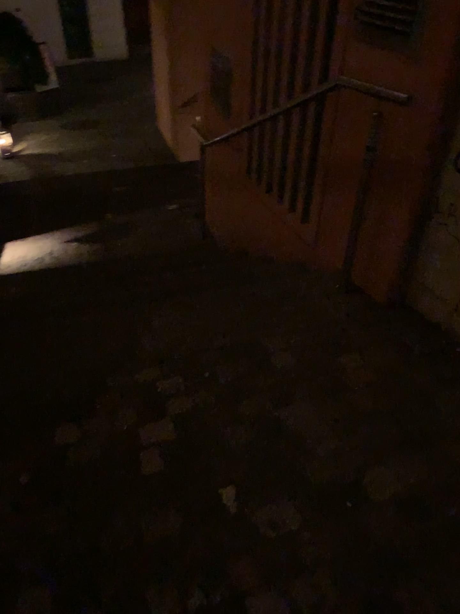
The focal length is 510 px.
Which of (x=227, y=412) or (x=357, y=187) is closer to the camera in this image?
(x=227, y=412)

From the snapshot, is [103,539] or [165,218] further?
[165,218]

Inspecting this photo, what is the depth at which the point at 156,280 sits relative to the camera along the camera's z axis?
2.69 m

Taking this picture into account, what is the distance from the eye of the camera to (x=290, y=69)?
97.0 inches

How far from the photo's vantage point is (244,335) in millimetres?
2051

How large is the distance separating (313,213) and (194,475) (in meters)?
1.49

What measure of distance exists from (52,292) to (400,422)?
1.97m

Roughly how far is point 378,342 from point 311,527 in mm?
872

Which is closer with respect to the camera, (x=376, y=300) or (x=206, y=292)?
(x=376, y=300)

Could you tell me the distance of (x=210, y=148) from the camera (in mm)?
3309

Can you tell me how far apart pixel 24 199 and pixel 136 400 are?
370 cm

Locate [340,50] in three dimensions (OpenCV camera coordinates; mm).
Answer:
(453, -1018, 2082)

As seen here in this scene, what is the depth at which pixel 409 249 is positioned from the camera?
2.09 metres

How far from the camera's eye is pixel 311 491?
4.69ft

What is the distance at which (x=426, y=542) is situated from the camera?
129 cm

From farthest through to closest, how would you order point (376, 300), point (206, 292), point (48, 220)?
point (48, 220) > point (206, 292) > point (376, 300)

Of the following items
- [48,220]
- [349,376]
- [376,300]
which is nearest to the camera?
[349,376]

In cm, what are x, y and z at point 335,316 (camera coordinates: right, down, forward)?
(45, 7, 216)

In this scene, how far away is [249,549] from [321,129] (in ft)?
5.82

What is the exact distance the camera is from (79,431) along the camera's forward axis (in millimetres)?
1641

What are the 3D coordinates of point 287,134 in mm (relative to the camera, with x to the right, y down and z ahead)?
(291, -826, 2543)

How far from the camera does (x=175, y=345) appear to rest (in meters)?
2.01

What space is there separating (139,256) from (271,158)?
130 centimetres
